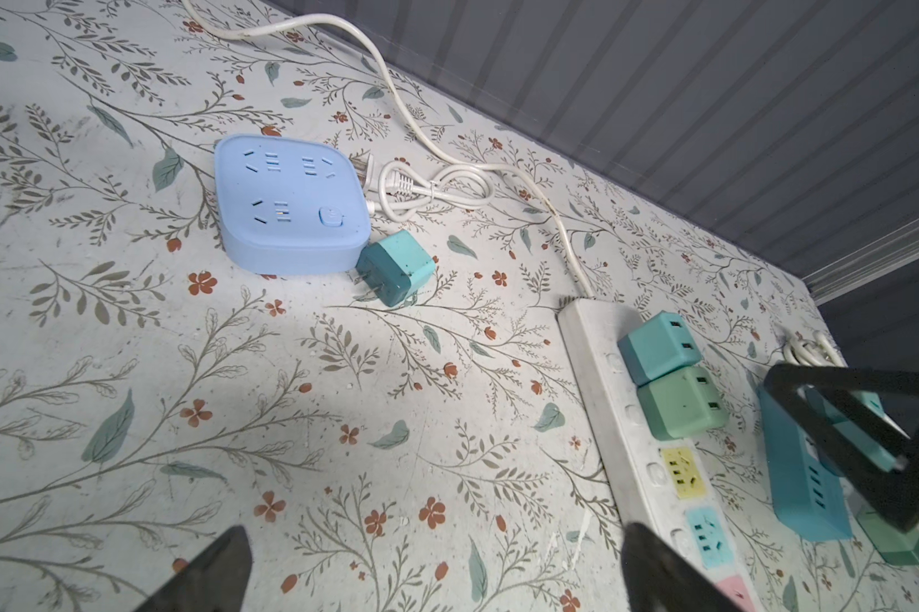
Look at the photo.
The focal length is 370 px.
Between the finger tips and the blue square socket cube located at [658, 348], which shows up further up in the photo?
The blue square socket cube located at [658, 348].

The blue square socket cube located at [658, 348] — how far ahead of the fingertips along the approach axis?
Around 0.190 meters.

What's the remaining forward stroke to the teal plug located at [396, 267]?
Around 0.199 meters.

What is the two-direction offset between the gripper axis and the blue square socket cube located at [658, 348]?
Right 0.176 meters; down 0.052 meters.

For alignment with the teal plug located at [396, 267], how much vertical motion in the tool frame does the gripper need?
Up 0.006 meters.

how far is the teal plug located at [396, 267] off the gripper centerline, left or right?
Left 0.025 meters.

